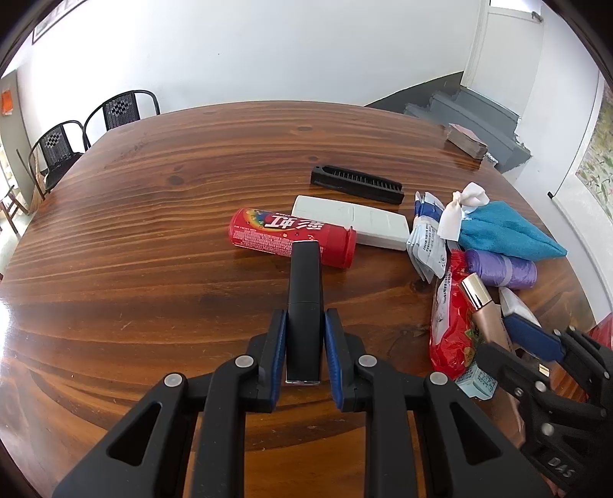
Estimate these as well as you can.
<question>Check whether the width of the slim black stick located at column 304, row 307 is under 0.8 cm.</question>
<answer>no</answer>
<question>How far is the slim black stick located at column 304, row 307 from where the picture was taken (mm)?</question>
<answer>117 mm</answer>
